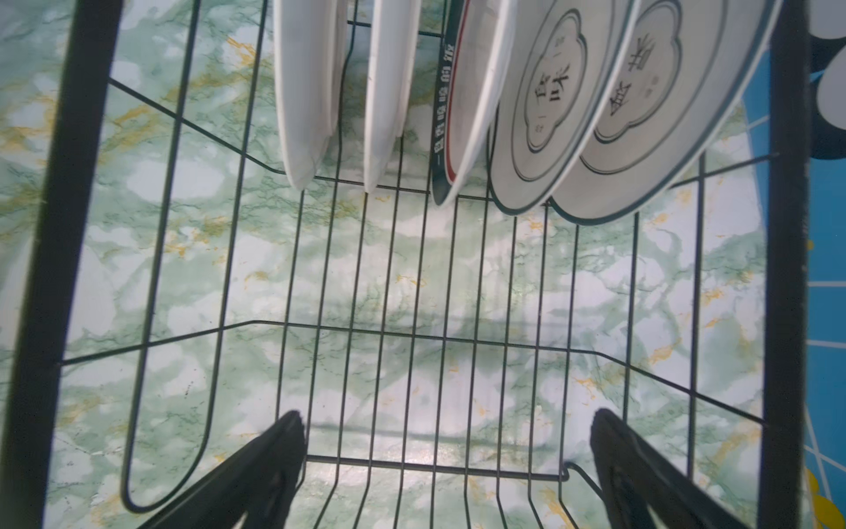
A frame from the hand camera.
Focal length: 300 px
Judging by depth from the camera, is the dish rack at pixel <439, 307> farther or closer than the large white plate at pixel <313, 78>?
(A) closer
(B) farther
B
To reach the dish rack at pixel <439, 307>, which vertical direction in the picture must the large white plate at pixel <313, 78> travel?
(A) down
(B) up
A
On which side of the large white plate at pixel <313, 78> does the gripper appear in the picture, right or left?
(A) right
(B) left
A
